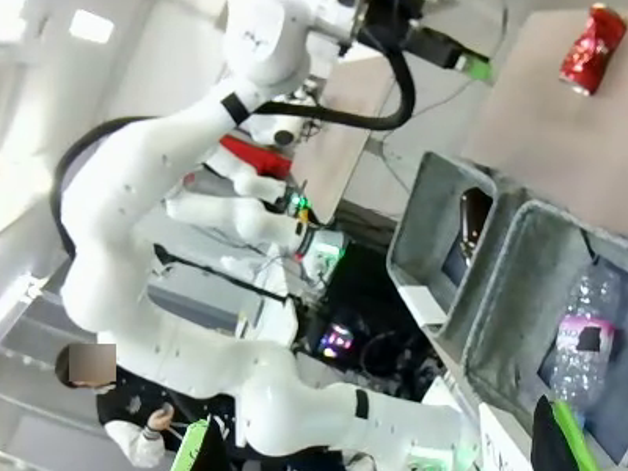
[request] Quick sanity check: the surface at (347,212) more than 3 feet out from the camera?
[reply] Yes.
[request] How far is the surface at (416,219) from me, looking through this camera?
[reply] Close to 3.1 feet.
[request] Relative to the surface at (71,129), how far back does the surface at (203,51) sit?
[reply] The gap is 2.4 feet.
[request] I'd like the distance from the camera to the surface at (476,206).
[reply] 2.7 feet from the camera.
[request] From the camera, how far is the surface at (22,96)?
[reply] The camera is 10.3 feet from the surface at (22,96).
